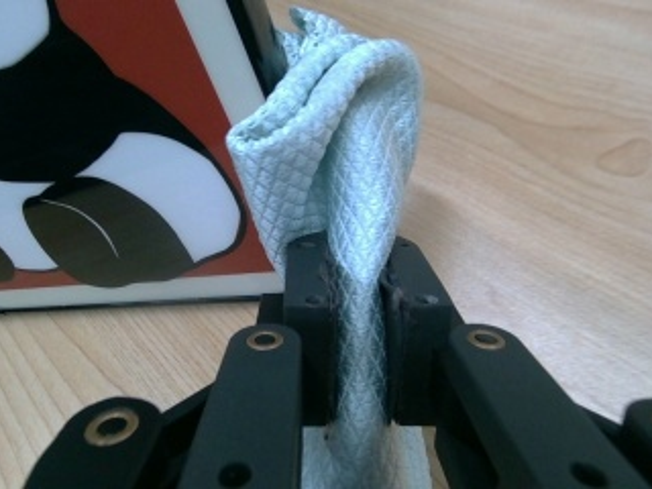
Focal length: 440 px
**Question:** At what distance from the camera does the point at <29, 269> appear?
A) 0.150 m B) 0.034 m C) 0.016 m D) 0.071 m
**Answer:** A

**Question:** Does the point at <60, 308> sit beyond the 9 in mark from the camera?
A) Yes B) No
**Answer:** B

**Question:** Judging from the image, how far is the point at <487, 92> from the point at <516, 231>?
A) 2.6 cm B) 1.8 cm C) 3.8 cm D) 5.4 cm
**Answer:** D

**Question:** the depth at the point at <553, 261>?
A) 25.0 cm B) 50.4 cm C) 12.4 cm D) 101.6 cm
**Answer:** C

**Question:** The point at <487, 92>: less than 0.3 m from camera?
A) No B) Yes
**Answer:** B

